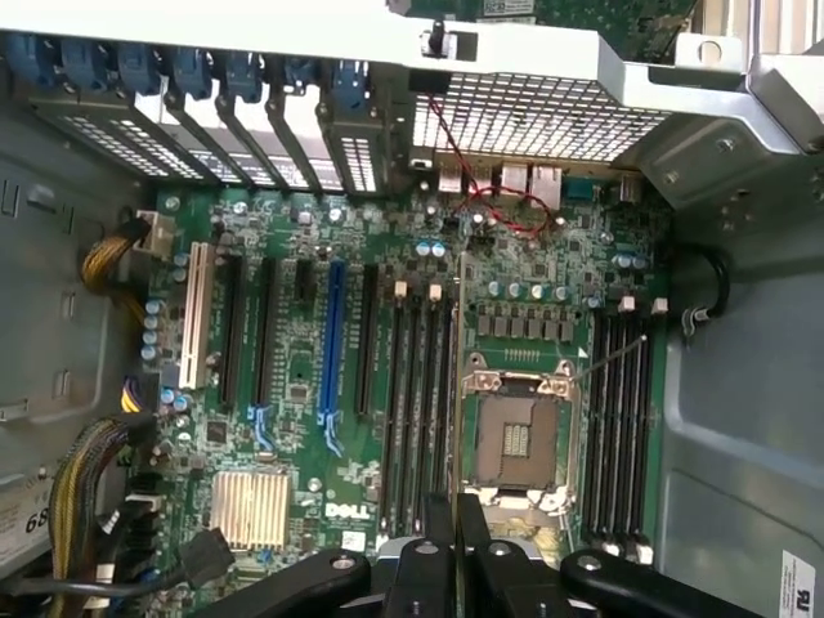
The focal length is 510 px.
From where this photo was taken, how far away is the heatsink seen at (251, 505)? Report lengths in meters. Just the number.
0.300

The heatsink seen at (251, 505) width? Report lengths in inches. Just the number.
1.8

